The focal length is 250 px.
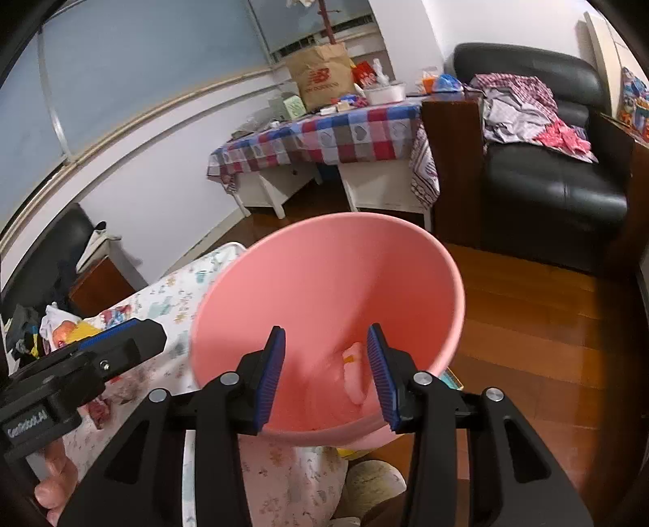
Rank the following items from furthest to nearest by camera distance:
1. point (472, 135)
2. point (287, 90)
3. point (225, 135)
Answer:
point (225, 135) → point (287, 90) → point (472, 135)

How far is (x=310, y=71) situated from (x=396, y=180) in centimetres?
76.7

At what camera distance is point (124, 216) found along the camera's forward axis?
103.5 cm

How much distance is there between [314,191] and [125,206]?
120.8cm

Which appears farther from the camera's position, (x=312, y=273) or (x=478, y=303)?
(x=478, y=303)

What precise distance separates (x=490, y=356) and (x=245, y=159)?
4.590 ft

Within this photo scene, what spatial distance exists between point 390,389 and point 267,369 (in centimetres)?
4.4

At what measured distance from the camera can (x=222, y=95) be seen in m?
1.254

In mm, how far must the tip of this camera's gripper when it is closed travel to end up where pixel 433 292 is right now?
115

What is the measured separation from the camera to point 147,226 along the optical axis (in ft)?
3.847

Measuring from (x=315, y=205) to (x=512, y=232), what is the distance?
1086mm

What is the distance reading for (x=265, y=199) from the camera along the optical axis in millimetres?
1461

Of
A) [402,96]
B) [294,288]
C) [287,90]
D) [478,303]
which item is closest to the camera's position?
[294,288]

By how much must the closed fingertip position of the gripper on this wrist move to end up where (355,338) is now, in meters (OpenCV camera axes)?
(0.042, 0.070, 0.233)

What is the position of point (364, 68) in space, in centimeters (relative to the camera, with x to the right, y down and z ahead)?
(22.5, -118.9, 112.7)

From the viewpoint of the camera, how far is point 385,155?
32.17 inches

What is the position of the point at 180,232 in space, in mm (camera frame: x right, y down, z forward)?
(-908, -218, 1358)

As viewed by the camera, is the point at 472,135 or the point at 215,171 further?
the point at 215,171

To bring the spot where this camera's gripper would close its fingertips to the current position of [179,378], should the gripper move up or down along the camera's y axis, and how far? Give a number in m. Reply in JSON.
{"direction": "down", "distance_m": 0.078}

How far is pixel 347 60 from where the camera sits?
95.8 centimetres

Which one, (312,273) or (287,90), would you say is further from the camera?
(287,90)

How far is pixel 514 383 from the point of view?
1.472 ft

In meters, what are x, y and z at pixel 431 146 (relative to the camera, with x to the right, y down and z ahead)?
(0.321, -0.369, 0.652)

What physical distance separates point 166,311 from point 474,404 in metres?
0.365

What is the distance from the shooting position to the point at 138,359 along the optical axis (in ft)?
0.286

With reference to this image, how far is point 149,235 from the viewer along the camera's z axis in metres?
1.194

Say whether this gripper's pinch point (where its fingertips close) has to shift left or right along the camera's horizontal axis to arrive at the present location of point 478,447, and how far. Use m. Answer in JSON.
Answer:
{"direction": "right", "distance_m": 0.045}
